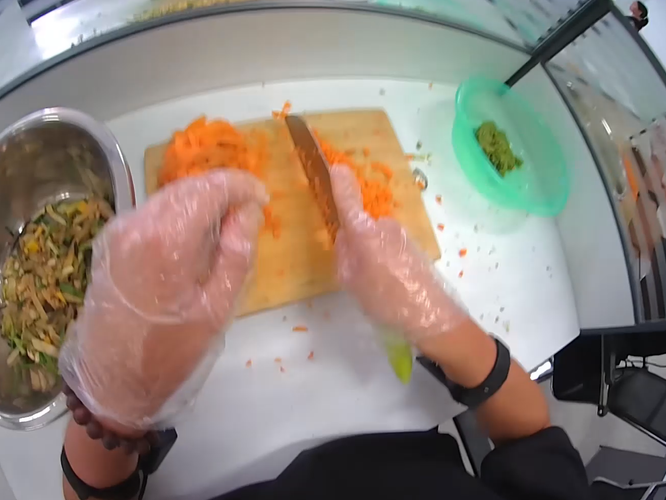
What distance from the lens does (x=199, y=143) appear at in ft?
0.934

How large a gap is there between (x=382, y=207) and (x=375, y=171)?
0.158ft

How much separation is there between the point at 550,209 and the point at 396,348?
0.427 m

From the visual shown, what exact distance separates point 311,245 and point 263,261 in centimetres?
5.3

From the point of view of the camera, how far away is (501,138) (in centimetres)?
44.6

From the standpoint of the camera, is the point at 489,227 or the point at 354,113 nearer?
the point at 354,113

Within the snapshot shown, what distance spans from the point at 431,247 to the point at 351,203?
145mm

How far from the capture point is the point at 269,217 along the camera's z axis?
32.3 centimetres

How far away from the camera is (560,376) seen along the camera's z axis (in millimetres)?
804

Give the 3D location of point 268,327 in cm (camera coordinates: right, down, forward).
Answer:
(-6.6, 7.9, 31.3)

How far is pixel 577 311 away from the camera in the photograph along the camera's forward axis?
0.443 meters

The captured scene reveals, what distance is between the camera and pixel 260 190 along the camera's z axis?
6.89 inches

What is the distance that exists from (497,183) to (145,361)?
495 millimetres

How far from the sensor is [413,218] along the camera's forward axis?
366 mm

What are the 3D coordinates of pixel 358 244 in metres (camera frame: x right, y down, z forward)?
(0.020, -0.004, 0.243)

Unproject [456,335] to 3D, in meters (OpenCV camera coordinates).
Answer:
(0.101, 0.067, 0.233)

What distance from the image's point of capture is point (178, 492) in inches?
9.55

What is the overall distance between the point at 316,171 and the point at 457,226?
0.213 metres

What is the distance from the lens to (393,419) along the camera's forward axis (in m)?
0.320
